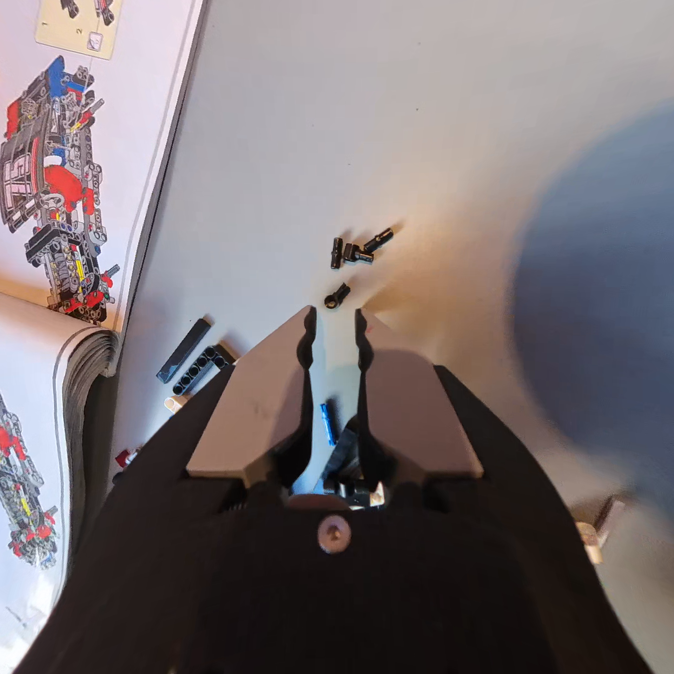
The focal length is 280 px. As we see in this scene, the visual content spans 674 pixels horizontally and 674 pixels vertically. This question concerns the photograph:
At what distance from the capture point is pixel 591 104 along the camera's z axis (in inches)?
5.08

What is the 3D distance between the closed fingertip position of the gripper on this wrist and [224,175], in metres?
0.102

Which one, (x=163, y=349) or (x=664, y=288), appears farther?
(x=163, y=349)

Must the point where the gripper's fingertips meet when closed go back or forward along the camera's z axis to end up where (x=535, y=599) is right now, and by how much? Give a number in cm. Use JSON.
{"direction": "back", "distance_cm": 11.0}

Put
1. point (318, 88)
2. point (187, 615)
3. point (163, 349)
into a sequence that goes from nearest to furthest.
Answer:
point (187, 615) < point (318, 88) < point (163, 349)

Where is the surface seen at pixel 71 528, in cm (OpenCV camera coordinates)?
(-16.4, 11.8, 17.5)

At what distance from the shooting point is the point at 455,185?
142mm

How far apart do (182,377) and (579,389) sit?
213 mm

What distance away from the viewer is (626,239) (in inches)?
5.15

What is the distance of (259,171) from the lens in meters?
0.159

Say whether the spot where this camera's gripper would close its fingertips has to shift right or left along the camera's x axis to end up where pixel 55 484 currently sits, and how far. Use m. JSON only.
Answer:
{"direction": "left", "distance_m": 0.167}

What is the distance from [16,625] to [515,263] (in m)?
0.407

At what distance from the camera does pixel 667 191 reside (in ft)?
0.415

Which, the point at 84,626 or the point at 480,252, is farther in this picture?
the point at 480,252

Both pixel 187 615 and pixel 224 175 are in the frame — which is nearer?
pixel 187 615

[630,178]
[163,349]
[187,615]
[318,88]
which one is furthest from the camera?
[163,349]

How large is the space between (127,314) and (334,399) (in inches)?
5.58

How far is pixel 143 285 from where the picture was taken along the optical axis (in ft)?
0.582

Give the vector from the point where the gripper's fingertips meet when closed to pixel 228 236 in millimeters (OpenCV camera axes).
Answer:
(-63, -44, 13)

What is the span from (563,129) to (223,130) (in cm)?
17.4

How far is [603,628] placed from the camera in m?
0.043

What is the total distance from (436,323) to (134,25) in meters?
0.241

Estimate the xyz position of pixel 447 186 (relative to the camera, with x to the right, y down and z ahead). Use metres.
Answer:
(0.056, -0.076, 0.143)

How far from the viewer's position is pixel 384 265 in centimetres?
15.1

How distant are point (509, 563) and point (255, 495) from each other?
1.85 inches

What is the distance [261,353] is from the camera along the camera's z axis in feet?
0.328

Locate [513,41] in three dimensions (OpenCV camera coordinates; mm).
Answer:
(83, -139, 133)
